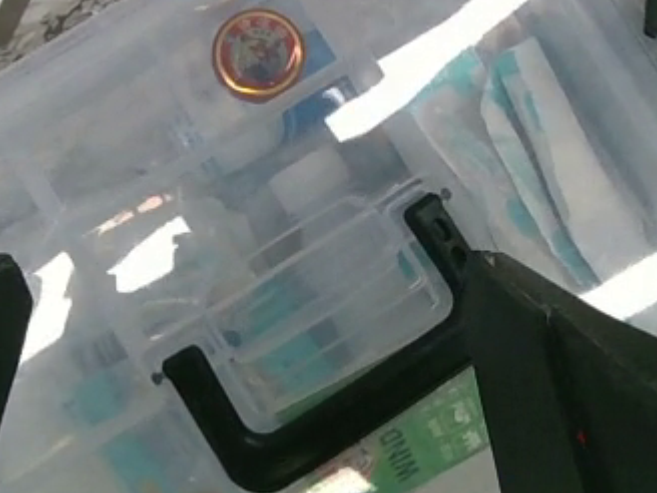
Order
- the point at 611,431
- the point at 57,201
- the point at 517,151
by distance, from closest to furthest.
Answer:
1. the point at 611,431
2. the point at 57,201
3. the point at 517,151

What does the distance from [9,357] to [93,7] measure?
21.4 centimetres

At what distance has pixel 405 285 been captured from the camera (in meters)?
0.194

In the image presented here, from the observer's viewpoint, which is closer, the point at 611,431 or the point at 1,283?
the point at 611,431

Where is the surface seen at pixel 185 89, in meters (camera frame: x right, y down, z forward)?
(-0.036, -0.040, 0.194)

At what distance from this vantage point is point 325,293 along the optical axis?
192 millimetres

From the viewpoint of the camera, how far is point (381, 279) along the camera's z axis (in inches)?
7.59

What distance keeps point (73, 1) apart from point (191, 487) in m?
0.211

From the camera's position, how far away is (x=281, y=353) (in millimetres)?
191

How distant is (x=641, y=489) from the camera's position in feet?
0.275

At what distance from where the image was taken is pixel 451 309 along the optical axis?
196mm

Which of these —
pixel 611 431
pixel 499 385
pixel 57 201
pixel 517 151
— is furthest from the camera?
pixel 517 151

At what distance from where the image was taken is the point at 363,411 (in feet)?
0.628

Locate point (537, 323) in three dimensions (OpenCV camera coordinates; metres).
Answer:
(0.029, 0.011, 0.113)

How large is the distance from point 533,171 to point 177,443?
11.3cm

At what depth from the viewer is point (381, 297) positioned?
0.632 feet

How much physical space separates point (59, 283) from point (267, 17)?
84 mm

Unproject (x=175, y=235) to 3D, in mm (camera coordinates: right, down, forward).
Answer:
(-37, -3, 190)

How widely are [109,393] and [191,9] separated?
0.097m

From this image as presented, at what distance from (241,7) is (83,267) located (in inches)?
3.00

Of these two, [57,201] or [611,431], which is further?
[57,201]

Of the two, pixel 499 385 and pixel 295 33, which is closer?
pixel 499 385

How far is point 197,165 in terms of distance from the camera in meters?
0.192
